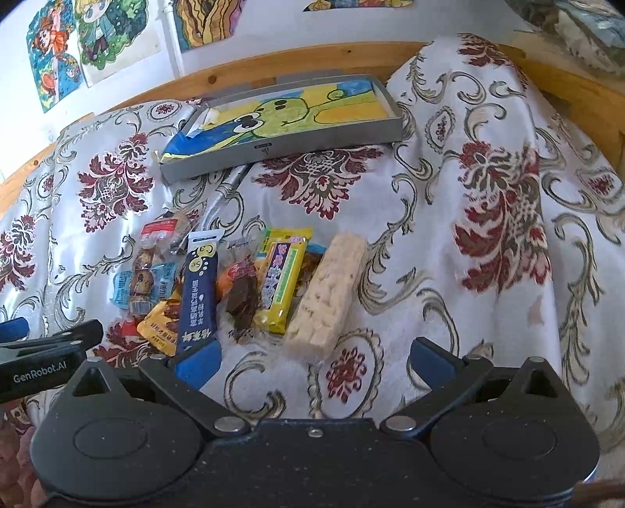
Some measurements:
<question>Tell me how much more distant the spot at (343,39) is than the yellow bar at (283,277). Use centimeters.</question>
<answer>21.7 cm</answer>
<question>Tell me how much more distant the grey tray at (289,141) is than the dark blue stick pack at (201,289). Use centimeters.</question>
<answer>8.1 cm</answer>
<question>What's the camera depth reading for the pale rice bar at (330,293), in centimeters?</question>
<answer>23.7 cm</answer>
